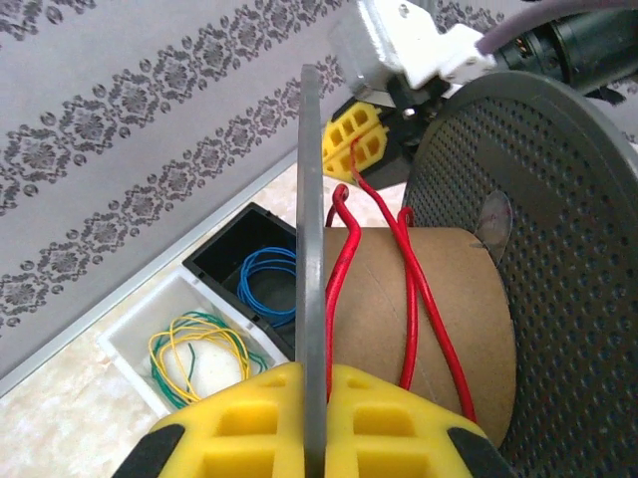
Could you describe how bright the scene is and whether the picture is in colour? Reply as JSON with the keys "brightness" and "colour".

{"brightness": "well lit", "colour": true}

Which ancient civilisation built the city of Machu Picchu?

Machu Picchu was built by the Inca civilisation.

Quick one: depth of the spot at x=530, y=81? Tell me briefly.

Close to 10.3cm.

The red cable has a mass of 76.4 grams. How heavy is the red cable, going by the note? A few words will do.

76.4 grams

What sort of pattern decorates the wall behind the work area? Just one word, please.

Floral

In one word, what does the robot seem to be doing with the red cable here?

Winding

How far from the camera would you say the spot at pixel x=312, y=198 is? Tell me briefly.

It's 6.8cm away.

